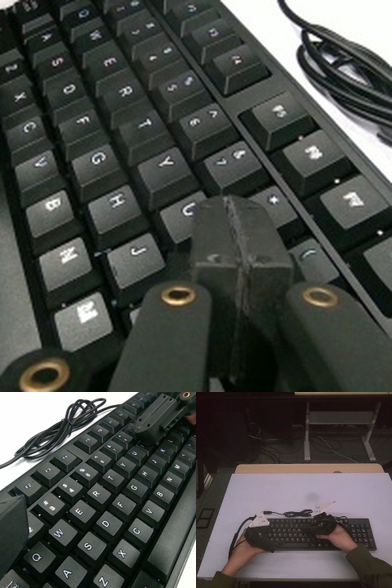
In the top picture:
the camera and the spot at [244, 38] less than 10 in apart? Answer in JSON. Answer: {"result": true}
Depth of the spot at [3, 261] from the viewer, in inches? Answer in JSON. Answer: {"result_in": 4.9}
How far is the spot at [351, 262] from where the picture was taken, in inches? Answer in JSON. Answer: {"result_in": 4.2}
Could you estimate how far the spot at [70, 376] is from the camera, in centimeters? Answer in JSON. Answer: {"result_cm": 5.3}
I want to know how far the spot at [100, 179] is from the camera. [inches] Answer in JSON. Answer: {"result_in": 5.1}
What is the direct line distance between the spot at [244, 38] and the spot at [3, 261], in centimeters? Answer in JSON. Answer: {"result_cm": 11.7}
